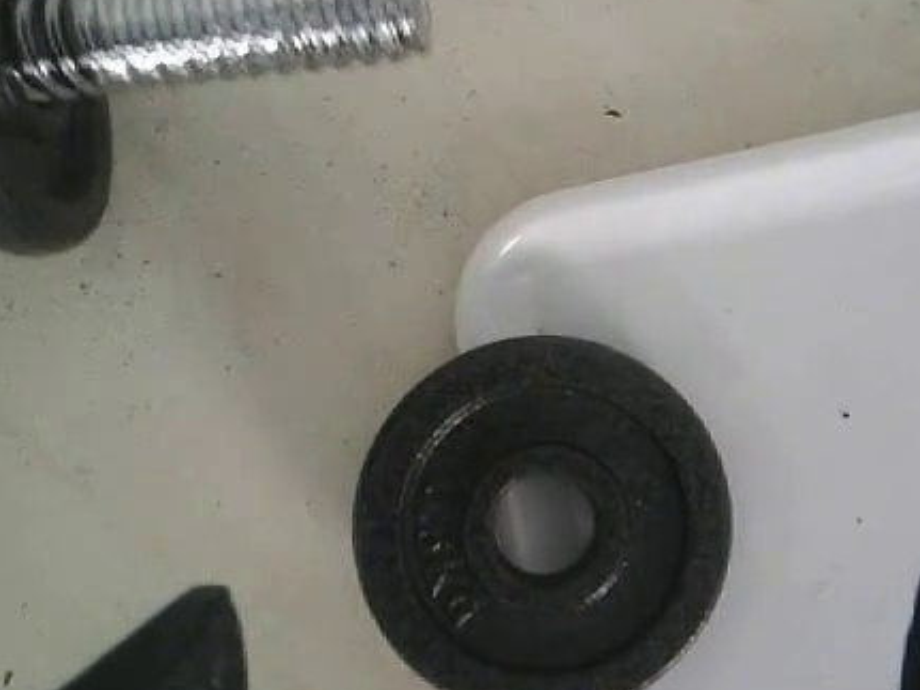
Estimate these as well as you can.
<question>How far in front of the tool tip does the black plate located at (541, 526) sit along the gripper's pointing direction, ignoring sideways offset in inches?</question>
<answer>5.0</answer>
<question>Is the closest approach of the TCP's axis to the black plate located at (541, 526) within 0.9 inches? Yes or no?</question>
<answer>No</answer>
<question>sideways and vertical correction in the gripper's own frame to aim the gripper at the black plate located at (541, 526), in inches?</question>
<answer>0.3 left, 2.1 down</answer>
